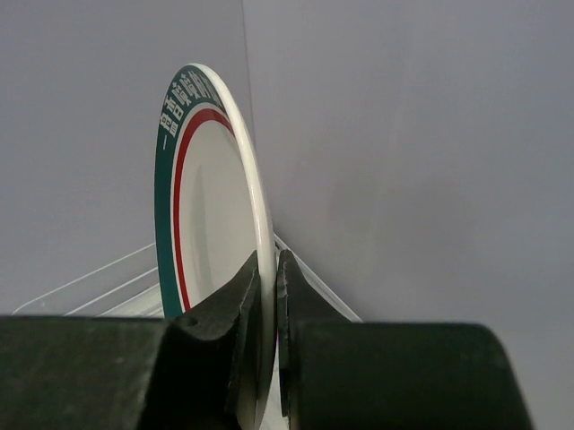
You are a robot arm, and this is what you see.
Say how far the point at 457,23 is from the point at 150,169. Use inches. 14.9
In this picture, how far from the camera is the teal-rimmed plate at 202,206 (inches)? 8.9
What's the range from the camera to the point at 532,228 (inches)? 10.5
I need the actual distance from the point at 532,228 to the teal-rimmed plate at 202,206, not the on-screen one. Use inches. 9.7
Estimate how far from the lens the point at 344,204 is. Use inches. 17.0
